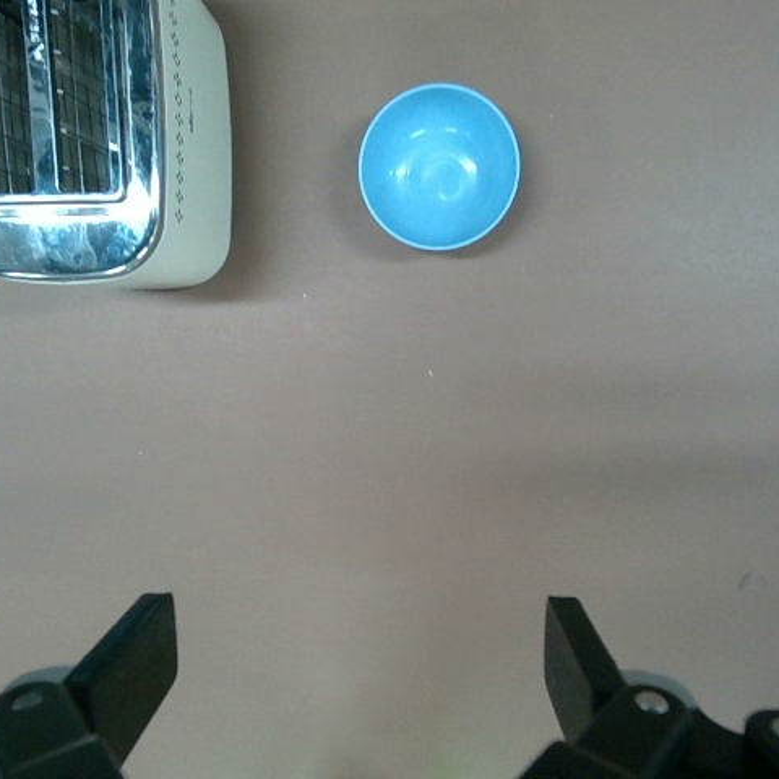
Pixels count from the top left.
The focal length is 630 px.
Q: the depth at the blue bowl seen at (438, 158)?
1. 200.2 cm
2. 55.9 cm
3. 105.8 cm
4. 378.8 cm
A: 2. 55.9 cm
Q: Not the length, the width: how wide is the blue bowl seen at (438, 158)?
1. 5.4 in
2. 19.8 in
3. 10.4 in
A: 1. 5.4 in
